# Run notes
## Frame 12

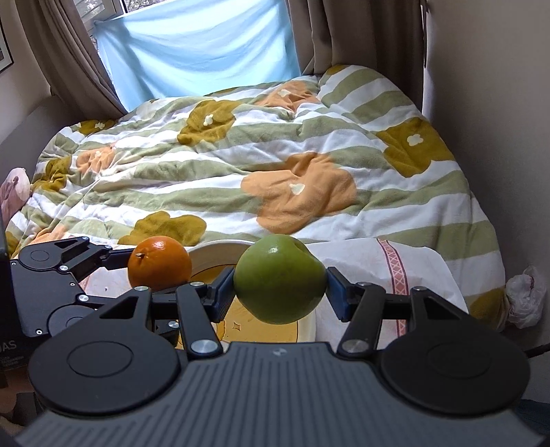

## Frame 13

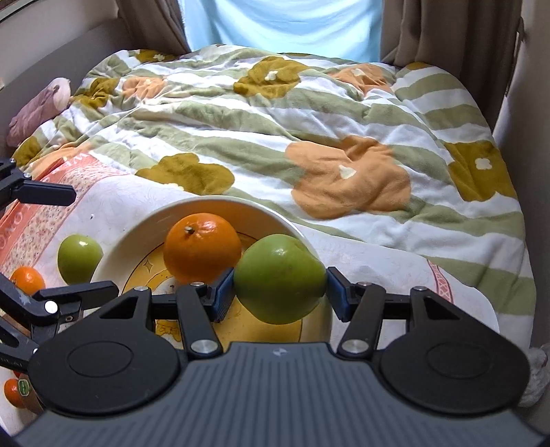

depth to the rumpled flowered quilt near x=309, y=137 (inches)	25
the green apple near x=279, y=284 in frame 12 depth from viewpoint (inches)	5
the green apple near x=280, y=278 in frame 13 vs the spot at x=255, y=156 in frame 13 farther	spot at x=255, y=156 in frame 13
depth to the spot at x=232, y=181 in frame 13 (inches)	21
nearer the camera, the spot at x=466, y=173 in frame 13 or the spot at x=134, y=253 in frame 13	spot at x=134, y=253 in frame 13
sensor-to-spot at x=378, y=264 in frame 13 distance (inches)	8
